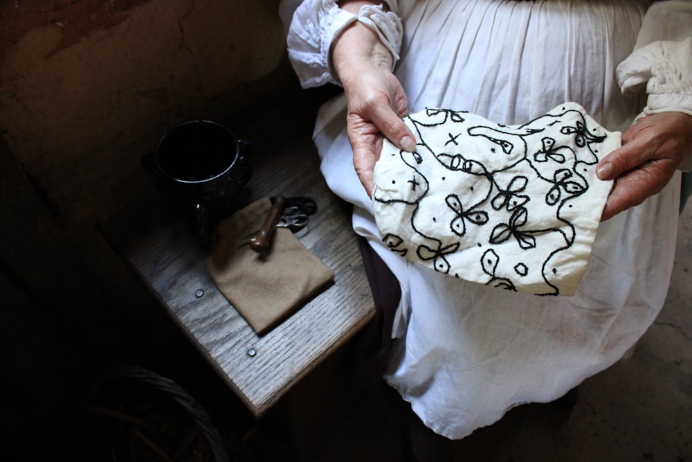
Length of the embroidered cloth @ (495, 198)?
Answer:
0.236 m
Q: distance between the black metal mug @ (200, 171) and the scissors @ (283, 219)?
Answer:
0.126 m
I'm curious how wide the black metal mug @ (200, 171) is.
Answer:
0.118 m
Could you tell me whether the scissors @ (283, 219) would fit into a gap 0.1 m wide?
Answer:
Yep
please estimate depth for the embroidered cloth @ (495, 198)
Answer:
0.729 m
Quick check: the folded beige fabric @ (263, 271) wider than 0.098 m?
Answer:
Yep
